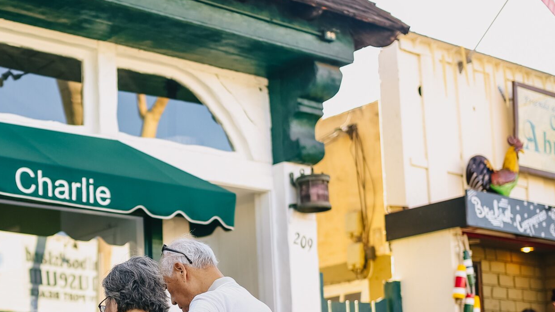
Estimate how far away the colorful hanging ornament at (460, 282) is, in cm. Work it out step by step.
Edge pixels: (463, 264), (458, 300)
Actual span: about 37.4 cm
Apparent span = sqrt((463 - 458)^2 + (300 - 264)^2) = 36 px
Focal length: about 950 px
Distance = focal length * actual span / apparent span = 950 * 37.4 / 36 = 986.9 cm
